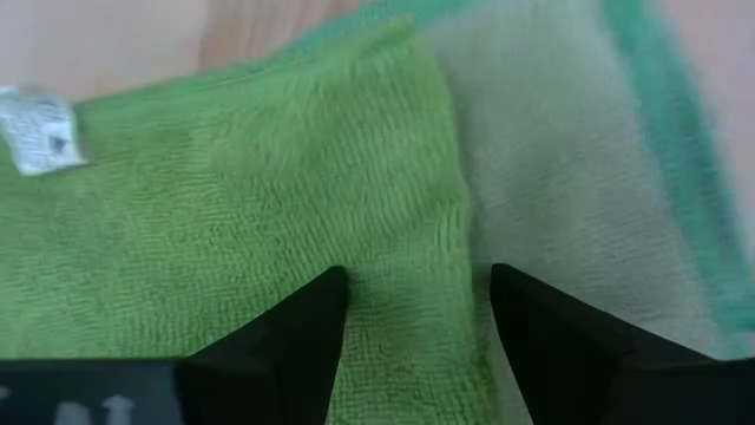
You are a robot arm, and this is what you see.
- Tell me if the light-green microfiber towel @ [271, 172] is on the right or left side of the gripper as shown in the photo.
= left
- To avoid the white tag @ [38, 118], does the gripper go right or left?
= right
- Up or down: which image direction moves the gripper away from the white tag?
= down
